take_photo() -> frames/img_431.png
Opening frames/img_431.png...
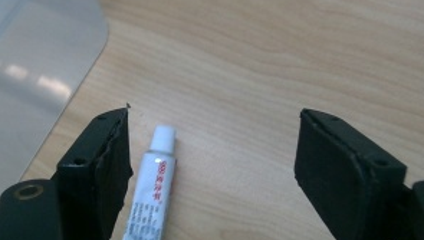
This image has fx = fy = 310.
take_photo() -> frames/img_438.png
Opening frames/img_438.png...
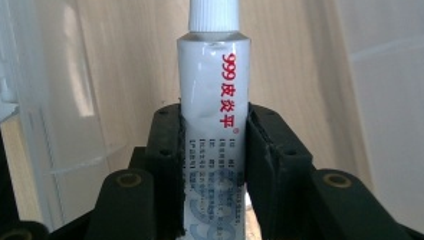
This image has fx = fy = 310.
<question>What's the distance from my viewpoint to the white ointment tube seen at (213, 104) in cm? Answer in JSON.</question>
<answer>{"result_cm": 8.9}</answer>
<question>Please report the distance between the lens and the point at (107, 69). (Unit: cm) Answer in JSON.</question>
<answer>{"result_cm": 21.1}</answer>
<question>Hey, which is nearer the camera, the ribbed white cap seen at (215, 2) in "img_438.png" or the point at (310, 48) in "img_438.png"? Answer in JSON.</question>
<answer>{"result": "ribbed white cap seen at (215, 2) in \"img_438.png\""}</answer>
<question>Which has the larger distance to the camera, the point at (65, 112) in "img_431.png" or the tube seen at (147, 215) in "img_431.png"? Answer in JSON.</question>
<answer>{"result": "point at (65, 112) in \"img_431.png\""}</answer>
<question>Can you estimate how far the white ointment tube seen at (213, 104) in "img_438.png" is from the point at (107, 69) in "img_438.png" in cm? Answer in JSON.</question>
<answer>{"result_cm": 14.6}</answer>
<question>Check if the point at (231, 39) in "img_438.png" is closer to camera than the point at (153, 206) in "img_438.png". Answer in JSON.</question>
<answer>{"result": false}</answer>
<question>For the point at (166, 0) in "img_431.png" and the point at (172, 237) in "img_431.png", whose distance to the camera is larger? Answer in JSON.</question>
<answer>{"result": "point at (166, 0) in \"img_431.png\""}</answer>
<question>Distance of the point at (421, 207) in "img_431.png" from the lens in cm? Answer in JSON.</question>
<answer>{"result_cm": 6.5}</answer>
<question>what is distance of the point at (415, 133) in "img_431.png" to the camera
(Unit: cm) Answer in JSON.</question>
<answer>{"result_cm": 21.6}</answer>
